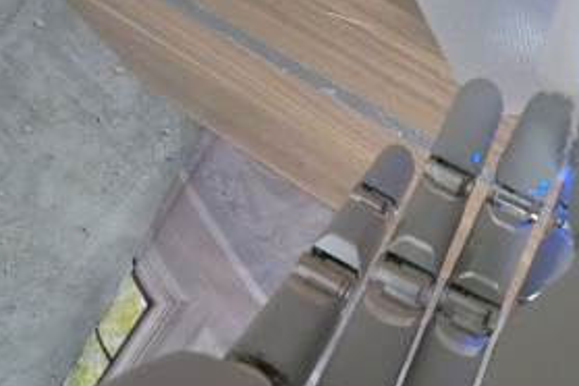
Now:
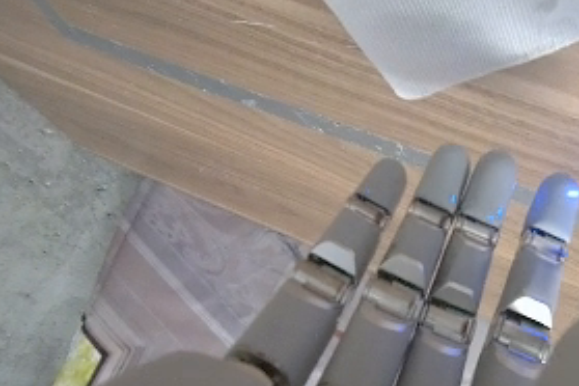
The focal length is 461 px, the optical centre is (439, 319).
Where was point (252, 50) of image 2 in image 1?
[341, 44]
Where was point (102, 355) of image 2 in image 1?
[148, 304]
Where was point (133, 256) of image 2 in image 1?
[188, 208]
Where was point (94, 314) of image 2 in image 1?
[144, 260]
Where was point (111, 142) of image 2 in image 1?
[178, 91]
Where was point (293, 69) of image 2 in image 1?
[383, 71]
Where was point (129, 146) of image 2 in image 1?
[196, 99]
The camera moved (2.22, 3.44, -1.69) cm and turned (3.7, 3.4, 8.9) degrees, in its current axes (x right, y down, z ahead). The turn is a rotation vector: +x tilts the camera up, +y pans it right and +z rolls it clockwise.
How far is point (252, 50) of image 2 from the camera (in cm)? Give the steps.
In image 1: (341, 44)
Lens distortion: small, but non-square pixels can throw off triangulation
Depth ≈ 26.2 cm
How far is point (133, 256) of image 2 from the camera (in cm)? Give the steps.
In image 1: (188, 208)
Lens distortion: small, but non-square pixels can throw off triangulation
Depth ≈ 57.0 cm
